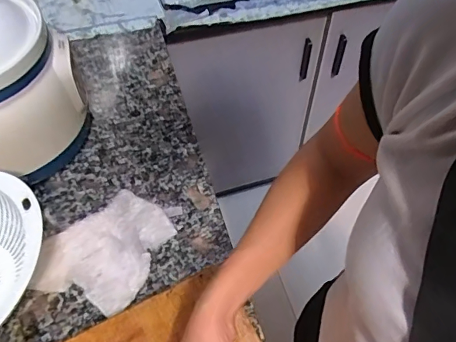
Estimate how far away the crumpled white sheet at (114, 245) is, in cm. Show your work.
Endpoints: (130, 191), (89, 302)
True size ≈ 15.6 cm
Size in pixels = √((130 − 89)² + (302 − 191)²) = 118 px
Focal length ≈ 450 px
Distance from the camera = focal length × true size ÷ size in pixels = 450 × 15.6 ÷ 118 = 59.5 cm
